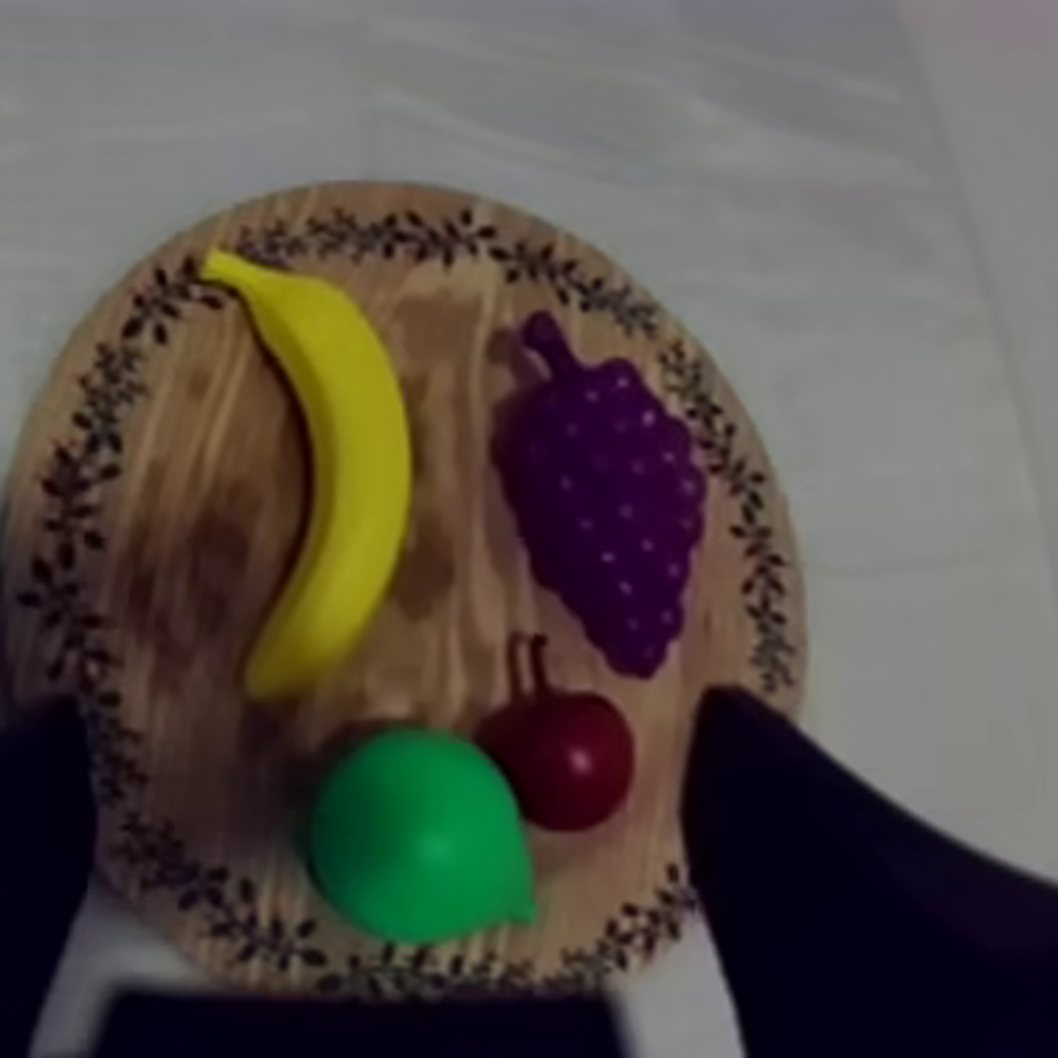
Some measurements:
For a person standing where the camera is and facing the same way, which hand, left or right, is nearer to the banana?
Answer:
Left
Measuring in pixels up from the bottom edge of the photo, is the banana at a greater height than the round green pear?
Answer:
Yes
